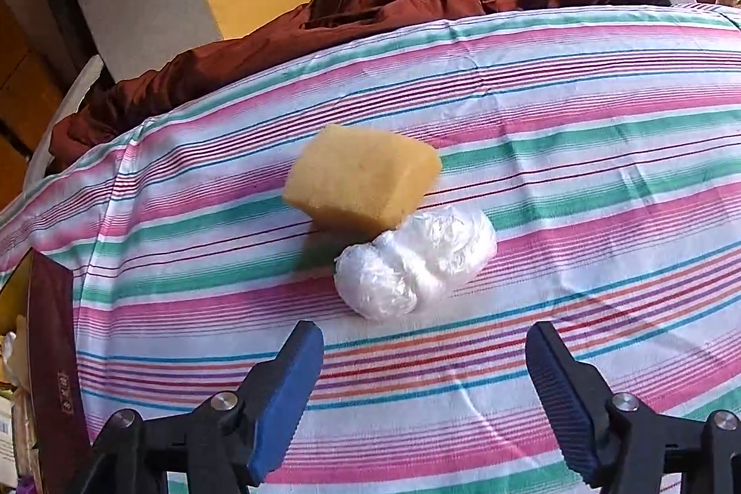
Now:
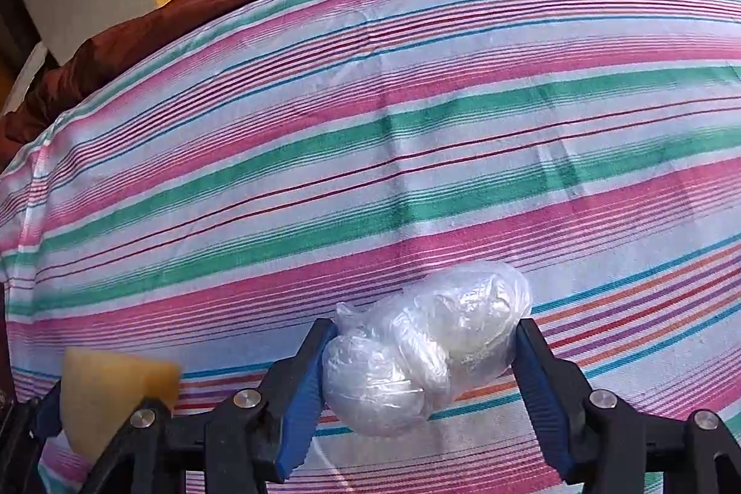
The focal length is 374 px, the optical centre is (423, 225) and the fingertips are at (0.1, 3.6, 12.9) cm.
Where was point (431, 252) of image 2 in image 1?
[554, 240]
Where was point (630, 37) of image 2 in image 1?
[676, 88]
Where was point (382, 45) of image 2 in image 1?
[493, 87]
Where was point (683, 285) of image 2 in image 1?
[727, 266]
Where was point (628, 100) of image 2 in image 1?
[679, 136]
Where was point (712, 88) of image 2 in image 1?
[738, 126]
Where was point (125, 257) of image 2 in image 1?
[253, 245]
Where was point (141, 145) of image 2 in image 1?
[267, 149]
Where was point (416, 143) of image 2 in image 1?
[533, 164]
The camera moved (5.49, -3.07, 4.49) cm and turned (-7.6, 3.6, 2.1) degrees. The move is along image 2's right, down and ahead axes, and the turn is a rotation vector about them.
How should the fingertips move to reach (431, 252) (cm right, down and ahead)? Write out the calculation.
Same point in image 1: (554, 240)
Lens distortion: too large to triangulate
Estimated depth ≈ 15.1 cm
Right of the camera = (x - centre x) · depth / focal length = (431 - 423) · 15.1 / 374 = 0.3 cm
Down from the camera = (y - centre y) · depth / focal length = (252 - 225) · 15.1 / 374 = 1.1 cm
Offset = (right, down, depth) - fingertips = (0.3, 1.1, 15.1) - (0.1, 3.6, 12.9) = (0.2, -2.5, 2.2) cm
Would the fingertips close on that exact spot? no
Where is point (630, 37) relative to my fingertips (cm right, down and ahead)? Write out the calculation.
Same point in image 1: (676, 88)
Lens distortion: too large to triangulate
Estimated depth ≈ 18.3 cm
Right of the camera ≈ 12.7 cm
Down from the camera ≈ -11.6 cm
Offset = (right, down, depth) - fingertips = (12.7, -11.6, 18.3) - (0.1, 3.6, 12.9) = (12.6, -15.2, 5.4) cm
Would the fingertips close on that exact spot? no
